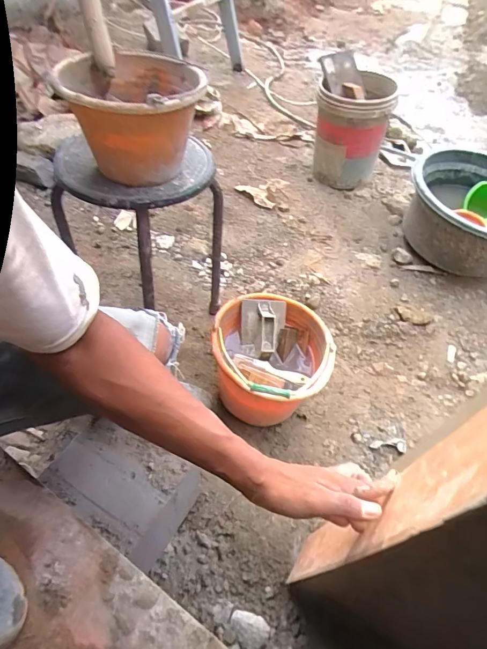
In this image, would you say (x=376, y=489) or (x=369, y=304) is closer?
(x=376, y=489)

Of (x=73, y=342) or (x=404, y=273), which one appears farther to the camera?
(x=404, y=273)

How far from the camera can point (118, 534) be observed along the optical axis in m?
0.596

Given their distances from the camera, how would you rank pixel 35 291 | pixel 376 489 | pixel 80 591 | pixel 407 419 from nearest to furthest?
pixel 35 291 → pixel 376 489 → pixel 80 591 → pixel 407 419

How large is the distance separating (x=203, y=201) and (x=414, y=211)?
0.770 metres

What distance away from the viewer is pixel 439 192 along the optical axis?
160.7 centimetres

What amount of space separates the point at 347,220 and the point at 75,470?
53.20 inches

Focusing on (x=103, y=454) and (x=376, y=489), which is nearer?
(x=376, y=489)

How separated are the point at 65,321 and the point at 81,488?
1.262 feet

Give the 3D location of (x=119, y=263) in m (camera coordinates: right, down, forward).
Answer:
(-0.399, -0.197, 1.284)

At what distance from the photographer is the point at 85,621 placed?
19.09 inches

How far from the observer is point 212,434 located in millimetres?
422

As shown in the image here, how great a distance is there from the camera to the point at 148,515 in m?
0.618

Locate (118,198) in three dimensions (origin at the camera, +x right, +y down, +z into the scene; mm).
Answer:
(-222, -224, 712)

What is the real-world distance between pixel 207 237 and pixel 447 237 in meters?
0.803

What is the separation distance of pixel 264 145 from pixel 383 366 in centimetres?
124.5

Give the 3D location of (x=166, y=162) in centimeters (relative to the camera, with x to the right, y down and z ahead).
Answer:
(-14.0, -29.6, 72.9)

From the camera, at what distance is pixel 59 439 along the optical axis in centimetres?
93.0

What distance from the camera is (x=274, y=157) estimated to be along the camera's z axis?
1856 mm

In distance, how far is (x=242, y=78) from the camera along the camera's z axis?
224.7 cm

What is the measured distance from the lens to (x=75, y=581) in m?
0.510

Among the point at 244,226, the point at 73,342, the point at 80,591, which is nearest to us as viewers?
the point at 73,342

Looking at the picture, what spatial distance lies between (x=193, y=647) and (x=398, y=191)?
5.863 ft
